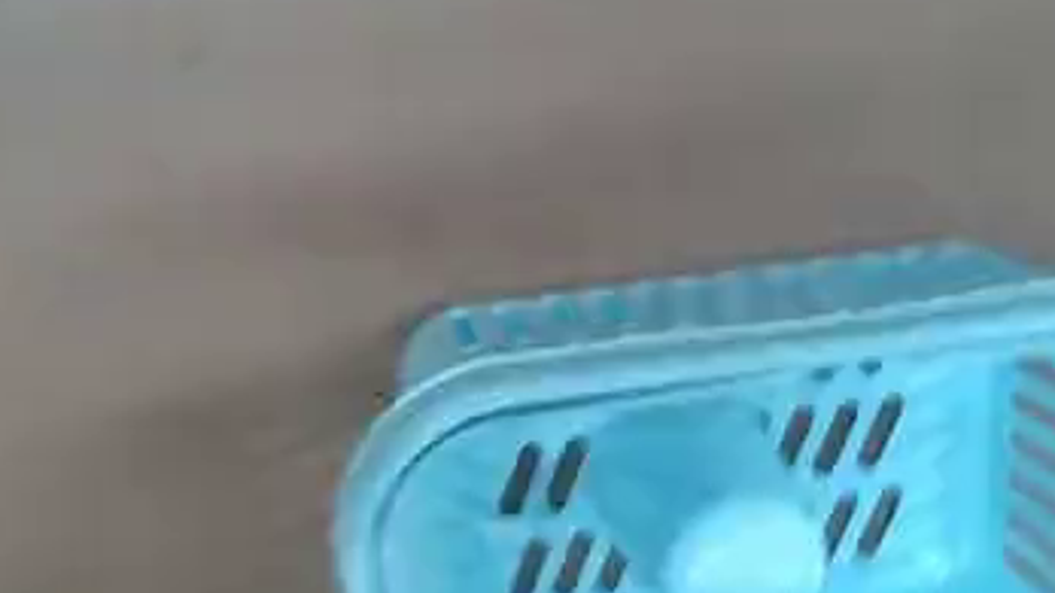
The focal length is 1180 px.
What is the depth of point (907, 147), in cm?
43.8
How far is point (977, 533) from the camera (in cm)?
48.6
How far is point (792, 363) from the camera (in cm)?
29.8
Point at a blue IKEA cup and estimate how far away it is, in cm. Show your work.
Location: (737, 545)
Edges: (633, 565), (788, 476)
Apparent span = sqrt((788 - 633)**2 + (565 - 476)**2) = 179 px
True span ~ 6.3 cm
Distance = focal length * true span / apparent span = 1180 * 6.3 / 179 = 41.5 cm
